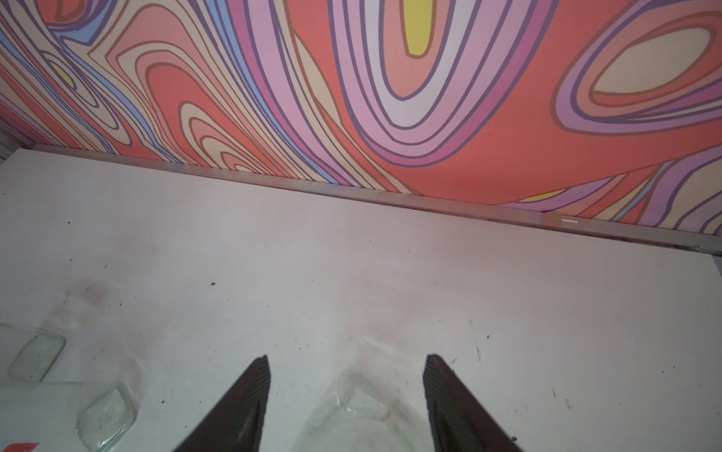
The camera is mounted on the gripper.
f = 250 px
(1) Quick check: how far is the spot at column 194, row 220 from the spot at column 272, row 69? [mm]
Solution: 239
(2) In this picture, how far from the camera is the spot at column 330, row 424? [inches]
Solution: 10.2
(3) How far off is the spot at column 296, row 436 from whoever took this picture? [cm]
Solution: 25.8
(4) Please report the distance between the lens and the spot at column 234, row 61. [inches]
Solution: 11.7
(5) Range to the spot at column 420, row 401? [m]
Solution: 0.264
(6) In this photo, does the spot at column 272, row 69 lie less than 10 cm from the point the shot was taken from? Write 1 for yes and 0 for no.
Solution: 0
